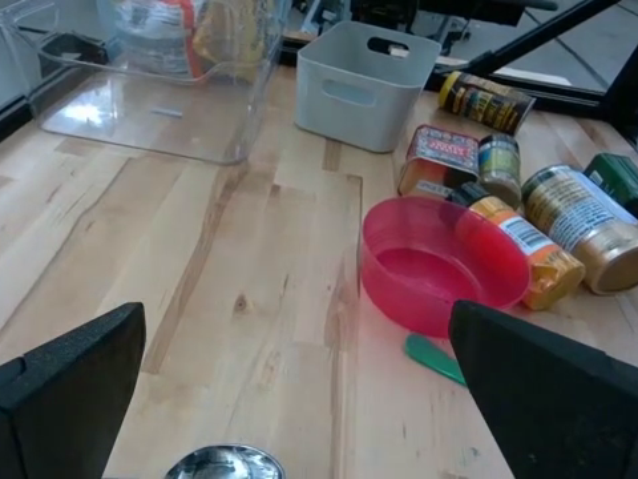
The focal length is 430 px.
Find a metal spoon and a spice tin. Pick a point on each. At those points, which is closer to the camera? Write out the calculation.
Metal spoon: at (225, 461), depth ~ 20.8 cm
Spice tin: at (624, 253), depth ~ 31.4 cm
Depths: 20.8 < 31.4
Closer to the camera: metal spoon
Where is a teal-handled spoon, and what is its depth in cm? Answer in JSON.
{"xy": [420, 347], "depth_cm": 28.7}
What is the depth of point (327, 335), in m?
0.290
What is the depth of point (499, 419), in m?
0.089
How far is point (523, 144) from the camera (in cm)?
54.1
